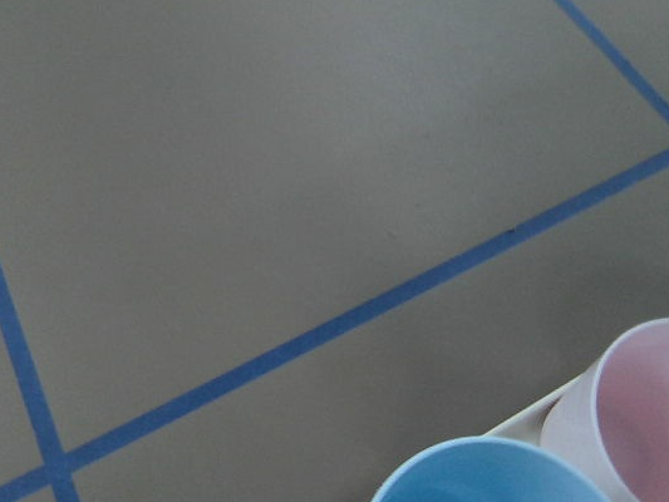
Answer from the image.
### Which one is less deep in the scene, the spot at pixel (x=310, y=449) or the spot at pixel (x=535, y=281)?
the spot at pixel (x=310, y=449)

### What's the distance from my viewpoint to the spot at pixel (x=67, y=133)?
35.3 centimetres

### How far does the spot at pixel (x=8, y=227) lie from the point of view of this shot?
32.4 centimetres

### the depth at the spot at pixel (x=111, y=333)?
29.9 centimetres

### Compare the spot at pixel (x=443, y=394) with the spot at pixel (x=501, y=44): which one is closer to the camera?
the spot at pixel (x=443, y=394)

